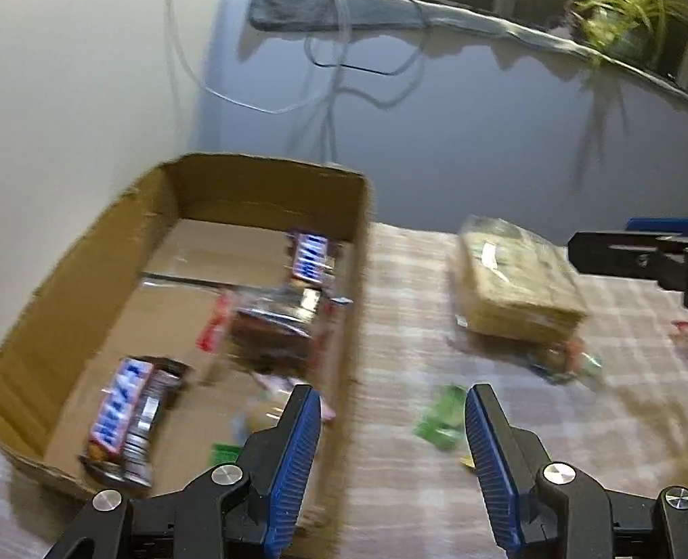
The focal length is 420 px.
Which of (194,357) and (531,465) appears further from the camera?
(194,357)

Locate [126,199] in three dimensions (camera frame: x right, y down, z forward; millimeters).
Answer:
(-157, -57, 266)

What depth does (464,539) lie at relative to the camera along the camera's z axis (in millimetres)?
168

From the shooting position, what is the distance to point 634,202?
0.768 meters

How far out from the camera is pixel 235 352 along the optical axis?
0.804ft

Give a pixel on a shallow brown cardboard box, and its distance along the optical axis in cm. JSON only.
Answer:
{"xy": [63, 312], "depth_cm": 20.1}

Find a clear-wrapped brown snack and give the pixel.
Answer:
[273, 329]

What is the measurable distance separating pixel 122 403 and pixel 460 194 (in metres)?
0.728

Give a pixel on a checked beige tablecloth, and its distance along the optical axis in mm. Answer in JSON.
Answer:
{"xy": [638, 448], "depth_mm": 208}

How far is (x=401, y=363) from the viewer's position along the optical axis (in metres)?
0.255

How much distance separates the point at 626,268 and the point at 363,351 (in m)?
0.165

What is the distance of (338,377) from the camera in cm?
23.3

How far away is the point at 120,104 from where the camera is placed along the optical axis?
0.349 metres

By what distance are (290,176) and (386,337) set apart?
14.7 centimetres

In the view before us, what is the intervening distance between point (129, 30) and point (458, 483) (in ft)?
1.530

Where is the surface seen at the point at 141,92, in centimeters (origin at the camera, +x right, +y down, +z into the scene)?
(-22.7, -20.3, 38.6)

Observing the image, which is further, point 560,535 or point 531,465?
point 531,465

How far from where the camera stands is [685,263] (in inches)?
4.11

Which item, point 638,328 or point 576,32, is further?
point 576,32

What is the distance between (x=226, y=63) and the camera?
2.073ft
